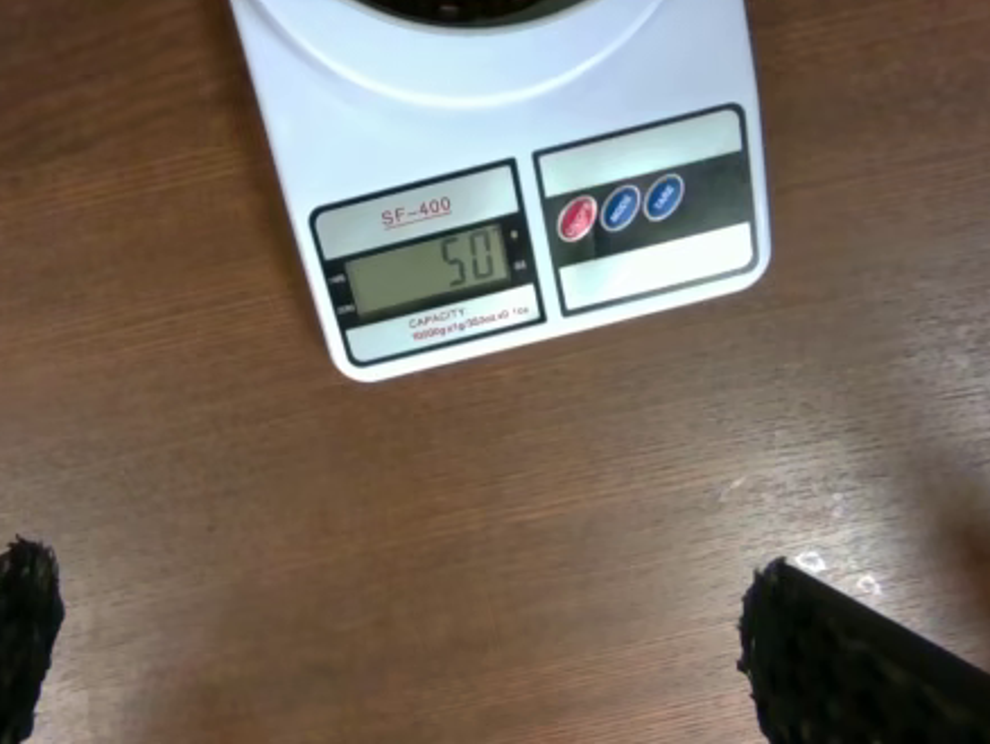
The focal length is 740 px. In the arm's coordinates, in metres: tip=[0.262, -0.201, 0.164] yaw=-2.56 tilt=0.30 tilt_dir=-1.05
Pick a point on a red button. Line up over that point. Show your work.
Red button: pixel (582, 211)
Where the gripper would land: (403, 366)
Error right in the picture ~ 0.058 m
Error up in the picture ~ 0.053 m
Picture right, in the arm's axes = (cos(yaw), sin(yaw)) = (cos(-2.56), sin(-2.56)) = (-0.836, -0.549)
Picture up, in the arm's axes = (-sin(yaw), cos(yaw)) = (0.549, -0.836)
Move = error right * picture right + error up * picture up = 0.058 * (-0.836, -0.549) + 0.053 * (0.549, -0.836) = (-0.019, -0.076) m
New position = tip + move = (0.262, -0.201) + (-0.019, -0.076) = (0.243, -0.277) m
Length of the move = sqrt((-0.019)**2 + (-0.076)**2) = 0.078 m
Lined up before the move (within 0.02 m)? 0.078 >= 0.02, so no
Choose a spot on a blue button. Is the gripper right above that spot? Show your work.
Blue button: pixel (667, 191)
Where the gripper would land: (403, 366)
Error right in the picture ~ 0.086 m
Error up in the picture ~ 0.060 m
Picture right, in the arm's axes = (cos(yaw), sin(yaw)) = (cos(-2.56), sin(-2.56)) = (-0.836, -0.549)
Picture up, in the arm's axes = (-sin(yaw), cos(yaw)) = (0.549, -0.836)
Move = error right * picture right + error up * picture up = 0.086 * (-0.836, -0.549) + 0.060 * (0.549, -0.836) = (-0.039, -0.097) m
New position = tip + move = (0.262, -0.201) + (-0.039, -0.097) = (0.223, -0.298) m
Length of the move = sqrt((-0.039)**2 + (-0.097)**2) = 0.105 m
Lined up (within 0.02 m)? 0.105 >= 0.02, so no
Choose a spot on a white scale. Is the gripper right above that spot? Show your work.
White scale: pixel (520, 154)
Where the gripper would land: (403, 366)
Error right in the picture ~ 0.038 m
Error up in the picture ~ 0.070 m
Picture right, in the arm's axes = (cos(yaw), sin(yaw)) = (cos(-2.56), sin(-2.56)) = (-0.836, -0.549)
Picture up, in the arm's axes = (-sin(yaw), cos(yaw)) = (0.549, -0.836)
Move = error right * picture right + error up * picture up = 0.038 * (-0.836, -0.549) + 0.070 * (0.549, -0.836) = (0.007, -0.079) m
New position = tip + move = (0.262, -0.201) + (0.007, -0.079) = (0.269, -0.280) m
Length of the move = sqrt(0.007**2 + (-0.079)**2) = 0.079 m
Lined up (within 0.02 m)? 0.079 >= 0.02, so no
